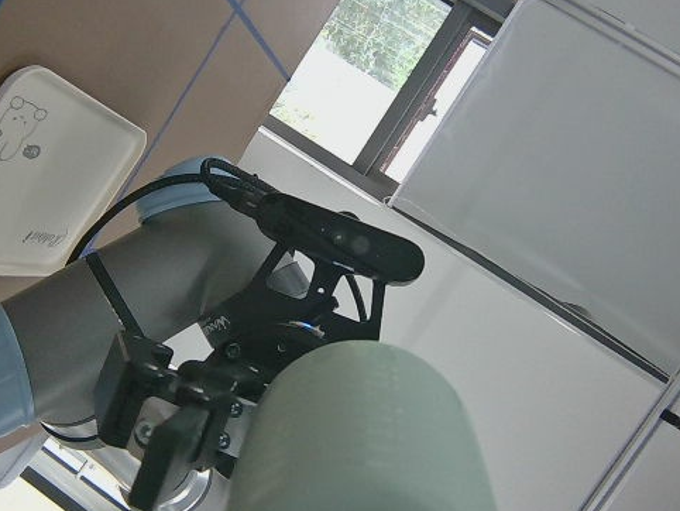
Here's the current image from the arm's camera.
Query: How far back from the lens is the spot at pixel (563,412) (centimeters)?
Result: 243.7 cm
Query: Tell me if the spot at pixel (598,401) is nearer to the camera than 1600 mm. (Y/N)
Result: N
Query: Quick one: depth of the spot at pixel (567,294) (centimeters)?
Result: 248.5 cm
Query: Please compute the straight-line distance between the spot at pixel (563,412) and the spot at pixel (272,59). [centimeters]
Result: 184.6 cm
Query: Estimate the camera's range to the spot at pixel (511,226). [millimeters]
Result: 2494 mm
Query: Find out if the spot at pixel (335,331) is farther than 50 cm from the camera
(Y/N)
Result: N
